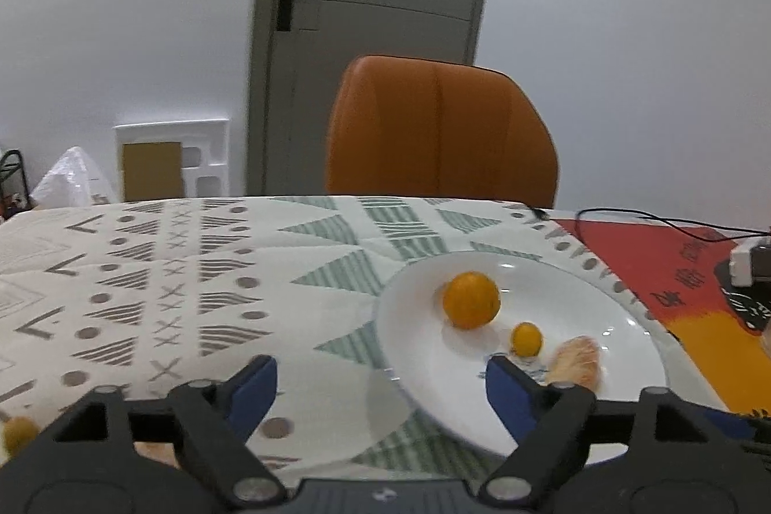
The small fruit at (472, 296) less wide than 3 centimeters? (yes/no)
no
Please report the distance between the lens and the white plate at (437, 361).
27.9 centimeters, roughly.
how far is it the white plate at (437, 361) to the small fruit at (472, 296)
That's roughly 5.2 centimeters.
